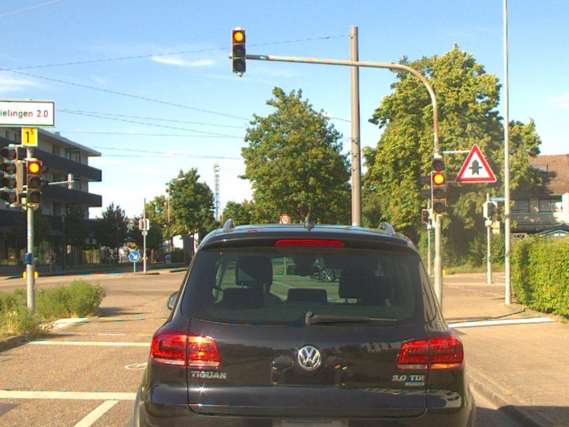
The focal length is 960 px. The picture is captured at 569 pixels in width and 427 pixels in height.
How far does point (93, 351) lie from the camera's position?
1458 centimetres

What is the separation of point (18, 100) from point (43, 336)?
518 centimetres

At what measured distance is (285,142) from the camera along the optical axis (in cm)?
6763

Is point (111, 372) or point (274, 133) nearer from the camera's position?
point (111, 372)

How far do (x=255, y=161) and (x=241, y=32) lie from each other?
50.8 meters

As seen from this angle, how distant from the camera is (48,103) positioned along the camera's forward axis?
19.7 meters

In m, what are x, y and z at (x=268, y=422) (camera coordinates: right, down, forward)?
(-0.08, 0.91, 4.39)

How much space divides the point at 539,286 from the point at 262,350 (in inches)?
674

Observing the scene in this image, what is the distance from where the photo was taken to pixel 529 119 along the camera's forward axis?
167ft

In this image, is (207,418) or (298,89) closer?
(207,418)

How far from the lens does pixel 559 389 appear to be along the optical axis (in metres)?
9.89

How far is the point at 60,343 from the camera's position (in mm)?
15777

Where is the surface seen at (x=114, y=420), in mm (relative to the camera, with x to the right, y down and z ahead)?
(-1520, 1761, 8618)

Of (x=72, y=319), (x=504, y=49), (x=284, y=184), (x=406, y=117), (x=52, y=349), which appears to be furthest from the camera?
(x=284, y=184)

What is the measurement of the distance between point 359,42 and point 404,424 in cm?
4856

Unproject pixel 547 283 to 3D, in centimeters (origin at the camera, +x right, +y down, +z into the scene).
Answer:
(557, 141, 2015)

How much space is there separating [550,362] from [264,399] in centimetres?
818

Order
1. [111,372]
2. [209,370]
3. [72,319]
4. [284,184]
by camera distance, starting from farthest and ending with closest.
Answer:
[284,184]
[72,319]
[111,372]
[209,370]

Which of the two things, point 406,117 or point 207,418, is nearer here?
point 207,418

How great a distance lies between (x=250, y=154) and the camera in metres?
70.9

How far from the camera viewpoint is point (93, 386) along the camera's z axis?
10.8m

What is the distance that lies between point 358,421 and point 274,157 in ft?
207

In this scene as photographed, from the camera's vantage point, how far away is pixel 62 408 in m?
9.45
